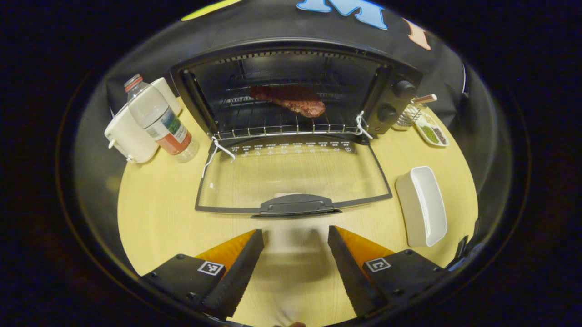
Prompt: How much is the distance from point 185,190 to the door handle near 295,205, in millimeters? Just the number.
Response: 207

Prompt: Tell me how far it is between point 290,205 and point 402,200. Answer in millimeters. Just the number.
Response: 188

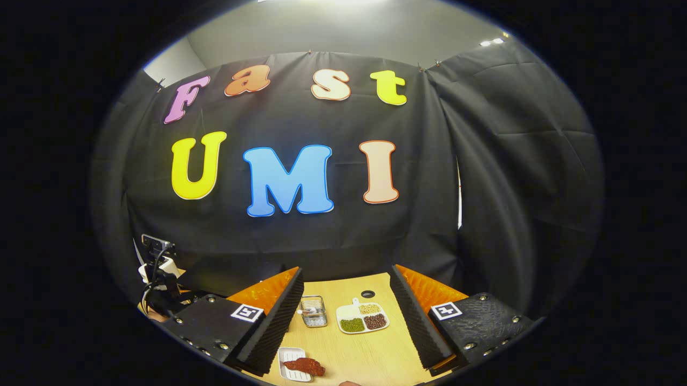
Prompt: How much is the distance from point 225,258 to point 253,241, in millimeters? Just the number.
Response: 186

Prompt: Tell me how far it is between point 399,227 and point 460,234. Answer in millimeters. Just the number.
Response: 331

